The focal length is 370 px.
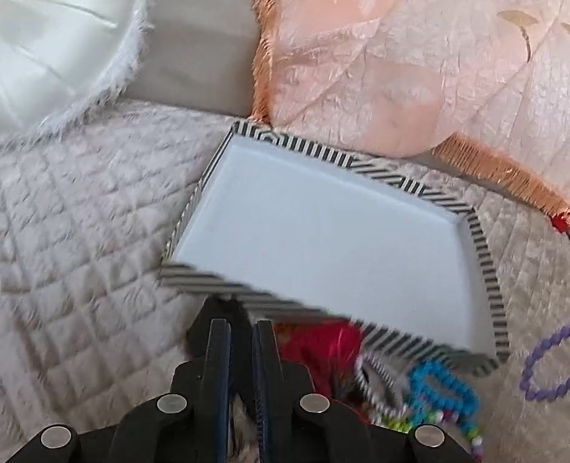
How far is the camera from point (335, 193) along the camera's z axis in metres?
0.438

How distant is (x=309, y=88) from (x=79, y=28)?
0.301 metres

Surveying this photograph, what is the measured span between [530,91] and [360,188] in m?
0.347

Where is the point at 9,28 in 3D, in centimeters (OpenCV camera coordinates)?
(-29.4, -23.3, 28.5)

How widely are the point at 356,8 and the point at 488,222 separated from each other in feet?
1.176

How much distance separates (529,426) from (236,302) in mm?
327

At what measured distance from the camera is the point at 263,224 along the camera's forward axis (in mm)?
370

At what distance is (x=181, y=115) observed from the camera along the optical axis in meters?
0.505

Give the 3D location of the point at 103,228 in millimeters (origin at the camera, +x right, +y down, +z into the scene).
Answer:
(-168, -3, 318)

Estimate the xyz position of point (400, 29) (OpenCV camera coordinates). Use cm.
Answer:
(16.7, -27.7, 44.8)

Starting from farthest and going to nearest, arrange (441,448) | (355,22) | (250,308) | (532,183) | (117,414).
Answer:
(532,183) > (355,22) > (250,308) > (117,414) > (441,448)

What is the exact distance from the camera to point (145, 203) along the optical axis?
0.358m

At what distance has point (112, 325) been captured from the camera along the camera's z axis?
258 mm

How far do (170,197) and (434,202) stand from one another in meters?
0.323

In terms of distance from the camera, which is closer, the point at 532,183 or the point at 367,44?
the point at 367,44

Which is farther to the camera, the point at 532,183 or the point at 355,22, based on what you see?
the point at 532,183

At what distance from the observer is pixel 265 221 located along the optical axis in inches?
14.74

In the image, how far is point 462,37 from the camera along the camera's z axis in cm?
44.7

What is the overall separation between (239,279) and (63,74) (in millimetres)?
296

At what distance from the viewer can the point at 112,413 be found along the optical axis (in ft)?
0.690

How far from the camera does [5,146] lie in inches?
13.65

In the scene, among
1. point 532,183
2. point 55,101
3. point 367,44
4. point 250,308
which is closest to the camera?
point 250,308
